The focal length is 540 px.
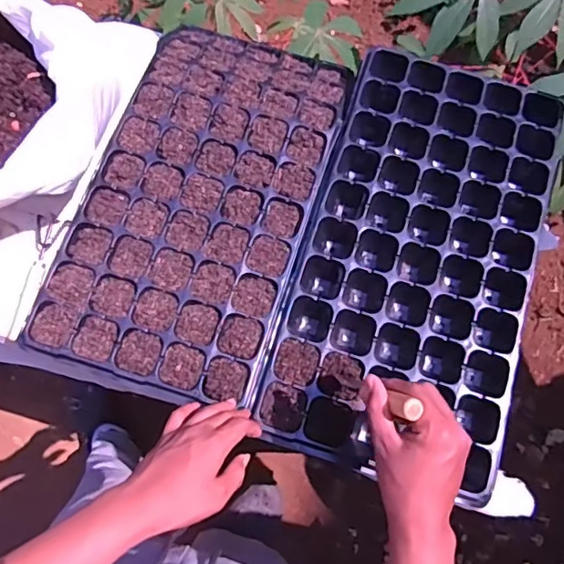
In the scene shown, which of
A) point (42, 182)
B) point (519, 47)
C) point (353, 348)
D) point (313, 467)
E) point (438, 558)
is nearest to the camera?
point (438, 558)

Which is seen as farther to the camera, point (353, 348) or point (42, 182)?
point (353, 348)

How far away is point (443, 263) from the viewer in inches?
25.82

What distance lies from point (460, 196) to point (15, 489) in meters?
1.236

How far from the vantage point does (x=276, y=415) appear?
0.598 m

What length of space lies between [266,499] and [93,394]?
49.0cm

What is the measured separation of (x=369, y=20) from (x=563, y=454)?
1.243 metres

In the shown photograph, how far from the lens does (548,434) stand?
132.9 cm

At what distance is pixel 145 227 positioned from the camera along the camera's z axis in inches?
26.13

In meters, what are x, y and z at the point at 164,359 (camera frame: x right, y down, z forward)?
(-0.133, 0.087, 0.617)

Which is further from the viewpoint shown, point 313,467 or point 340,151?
point 313,467

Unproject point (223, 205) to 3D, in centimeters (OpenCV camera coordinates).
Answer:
(-7.3, -9.5, 67.5)

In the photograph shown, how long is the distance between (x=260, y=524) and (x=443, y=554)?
92.0 centimetres

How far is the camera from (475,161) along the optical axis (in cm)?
69.2

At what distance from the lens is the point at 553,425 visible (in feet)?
4.368

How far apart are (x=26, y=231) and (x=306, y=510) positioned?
94.1 cm

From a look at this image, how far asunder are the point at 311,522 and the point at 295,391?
2.723ft

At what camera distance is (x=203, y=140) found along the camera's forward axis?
700 mm

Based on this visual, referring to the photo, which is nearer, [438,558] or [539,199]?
[438,558]

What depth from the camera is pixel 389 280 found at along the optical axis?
0.641 meters

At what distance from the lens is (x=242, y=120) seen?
0.708 m

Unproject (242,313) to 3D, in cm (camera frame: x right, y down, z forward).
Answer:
(-4.6, 3.7, 63.4)

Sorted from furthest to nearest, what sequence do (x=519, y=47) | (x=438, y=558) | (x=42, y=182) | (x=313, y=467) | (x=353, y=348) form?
(x=313, y=467), (x=519, y=47), (x=353, y=348), (x=42, y=182), (x=438, y=558)
